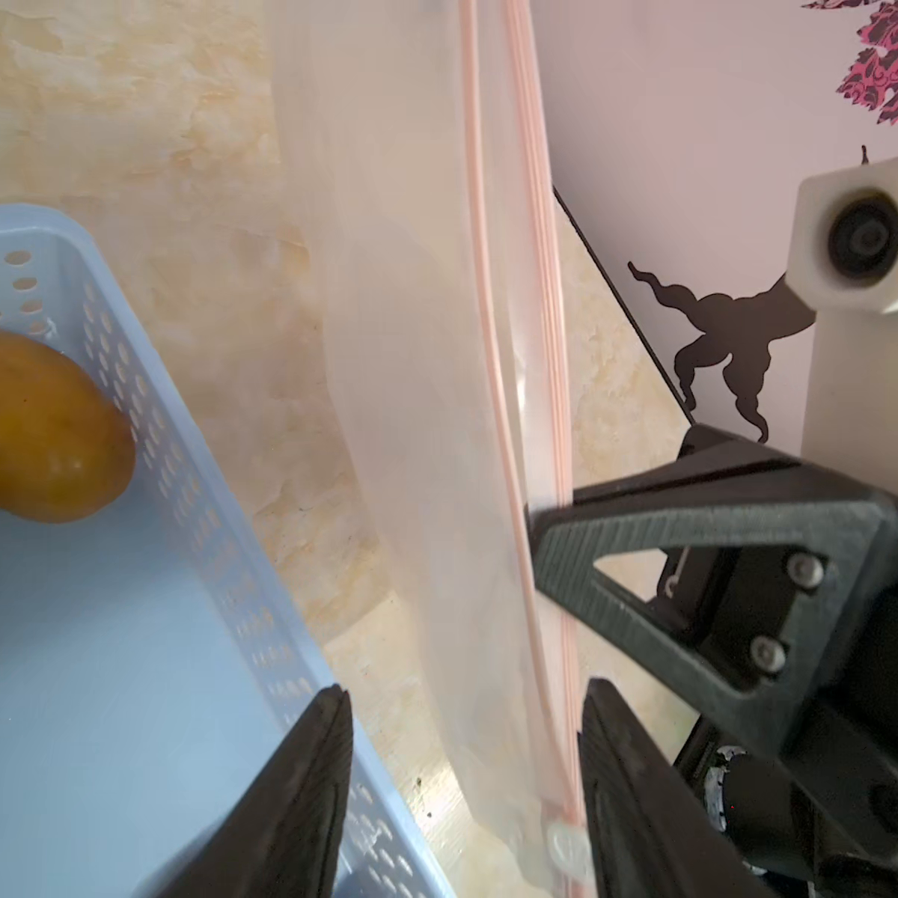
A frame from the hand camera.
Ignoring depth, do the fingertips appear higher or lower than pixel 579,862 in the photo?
Higher.
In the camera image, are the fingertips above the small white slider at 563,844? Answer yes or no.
Yes.
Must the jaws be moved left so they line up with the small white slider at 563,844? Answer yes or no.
No.
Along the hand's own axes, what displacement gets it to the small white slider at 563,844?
2.6 centimetres right, 6.0 centimetres down, 0.8 centimetres forward.
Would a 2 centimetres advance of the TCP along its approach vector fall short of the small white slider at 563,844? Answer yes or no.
No.
